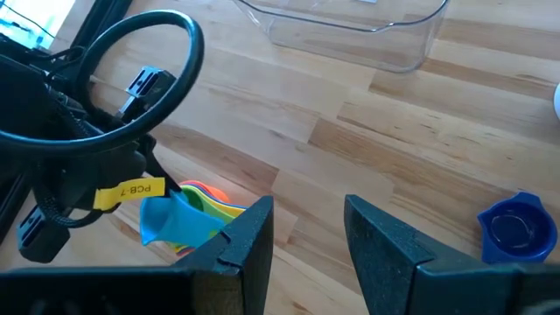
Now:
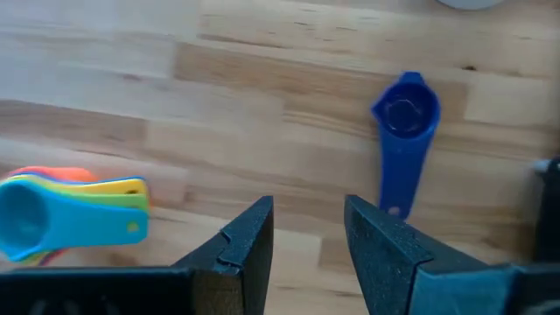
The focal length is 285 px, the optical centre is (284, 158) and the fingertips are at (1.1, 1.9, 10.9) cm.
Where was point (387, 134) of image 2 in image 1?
[490, 243]
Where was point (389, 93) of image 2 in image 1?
[501, 206]
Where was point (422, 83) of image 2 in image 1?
[539, 207]
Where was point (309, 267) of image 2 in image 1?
out of view
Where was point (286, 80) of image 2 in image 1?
[401, 169]
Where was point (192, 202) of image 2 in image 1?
[291, 245]
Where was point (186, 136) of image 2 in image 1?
[304, 190]
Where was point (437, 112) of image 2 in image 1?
[553, 240]
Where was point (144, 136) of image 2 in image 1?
[272, 181]
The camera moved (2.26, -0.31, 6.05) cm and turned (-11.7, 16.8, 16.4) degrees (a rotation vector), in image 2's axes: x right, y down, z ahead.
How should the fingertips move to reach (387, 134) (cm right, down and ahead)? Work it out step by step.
Match in image 1: (490, 243)
Lens distortion: small
Without the rotation = (490, 243) rotated by (11.7, -16.8, -16.4) degrees = (386, 135)
Parallax in x = 386 - 387 = -1 px, too small to triangulate
Depth by eye ~ 25.1 cm
Right of the camera = (x - centre x) * depth / focal length = (387 - 284) * 25.1 / 285 = 9.1 cm
Down from the camera = (y - centre y) * depth / focal length = (134 - 158) * 25.1 / 285 = -2.1 cm
From the fingertips = (right, down, depth) - fingertips = (9.1, -2.1, 25.1) - (1.1, 1.9, 10.9) = (8.0, -4.0, 14.2) cm
Between the fingers? no
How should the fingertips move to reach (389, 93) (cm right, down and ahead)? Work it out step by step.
Match in image 1: (501, 206)
Lens distortion: small
Without the rotation = (501, 206) rotated by (11.7, -16.8, -16.4) degrees = (388, 102)
Parallax in y = 102 - 93 = 9 px, too small to triangulate
Depth by eye ~ 25.2 cm
Right of the camera = (x - centre x) * depth / focal length = (389 - 284) * 25.2 / 285 = 9.3 cm
Down from the camera = (y - centre y) * depth / focal length = (93 - 158) * 25.2 / 285 = -5.7 cm
From the fingertips = (right, down, depth) - fingertips = (9.3, -5.7, 25.2) - (1.1, 1.9, 10.9) = (8.2, -7.6, 14.3) cm
Between the fingers? no
